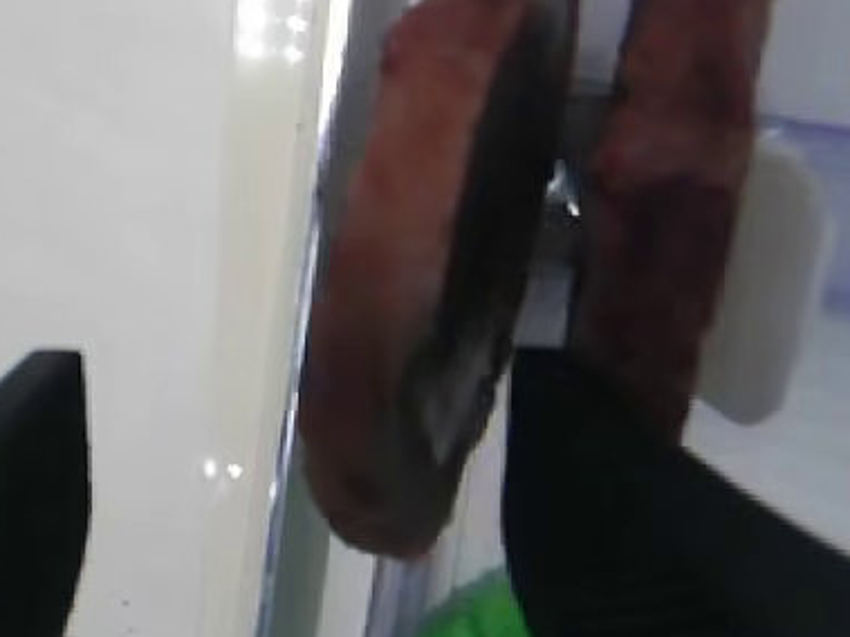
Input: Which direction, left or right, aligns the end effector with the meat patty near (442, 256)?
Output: Right
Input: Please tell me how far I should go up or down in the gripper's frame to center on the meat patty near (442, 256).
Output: Up by 2.0 centimetres
